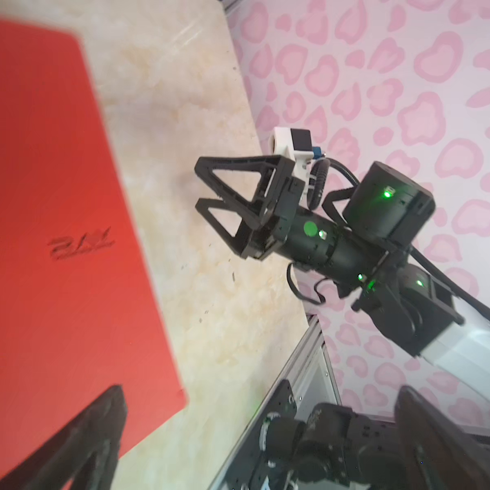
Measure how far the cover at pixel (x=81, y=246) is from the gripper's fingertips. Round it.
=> 0.15 m in a straight line.
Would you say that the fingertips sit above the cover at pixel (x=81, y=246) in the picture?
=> No.
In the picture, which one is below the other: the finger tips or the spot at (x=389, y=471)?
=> The spot at (x=389, y=471) appears below the finger tips in the picture.
